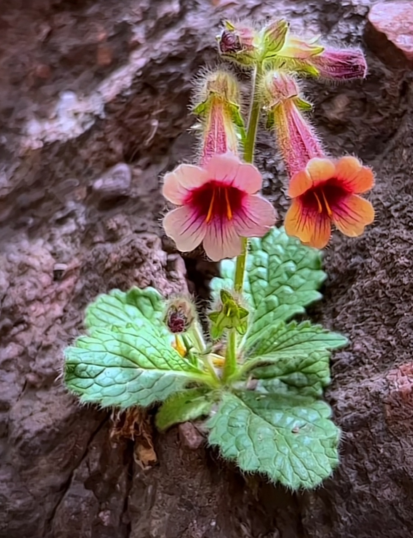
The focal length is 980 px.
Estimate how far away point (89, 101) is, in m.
0.58
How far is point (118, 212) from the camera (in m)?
0.56
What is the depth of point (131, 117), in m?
0.58
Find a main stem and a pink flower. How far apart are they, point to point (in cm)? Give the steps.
Main stem: at (249, 159), depth ≈ 45.2 cm
Pink flower: at (216, 207), depth ≈ 42.4 cm
Gap across the image ≈ 2.8 cm
Depth gap = 45.2 - 42.4 = 2.8 cm
Straight-line distance = √(gap across the image² + depth gap²) = √(2.8² + 2.8²) = 4.0 cm
